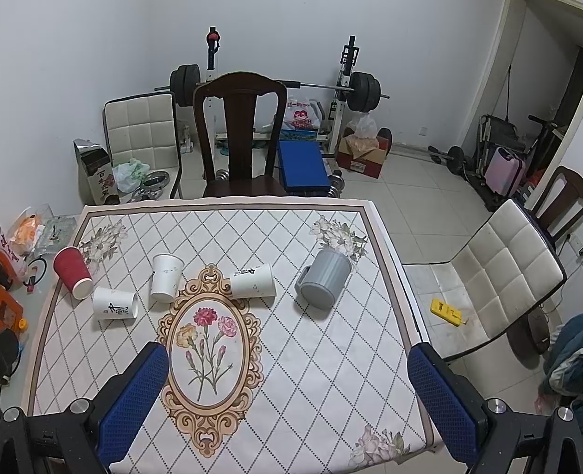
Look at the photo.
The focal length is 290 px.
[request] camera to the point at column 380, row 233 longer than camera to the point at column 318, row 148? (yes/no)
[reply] no
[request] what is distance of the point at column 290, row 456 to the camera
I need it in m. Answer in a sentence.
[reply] It's 0.38 m away.
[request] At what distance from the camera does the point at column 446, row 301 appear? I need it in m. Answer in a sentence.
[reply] Its depth is about 1.00 m.
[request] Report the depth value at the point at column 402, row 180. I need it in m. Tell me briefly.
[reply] 2.37 m or so.
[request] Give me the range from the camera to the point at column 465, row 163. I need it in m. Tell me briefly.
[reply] Estimated at 2.60 m.
